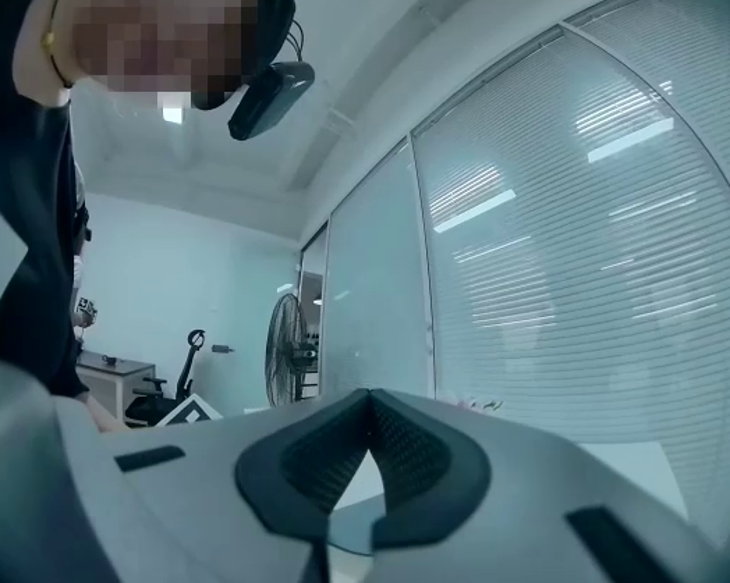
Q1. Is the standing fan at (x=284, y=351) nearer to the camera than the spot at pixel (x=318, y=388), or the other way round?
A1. The standing fan at (x=284, y=351)

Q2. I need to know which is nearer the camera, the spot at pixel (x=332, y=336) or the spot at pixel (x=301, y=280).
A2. The spot at pixel (x=332, y=336)

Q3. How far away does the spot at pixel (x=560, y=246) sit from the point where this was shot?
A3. 0.47 meters

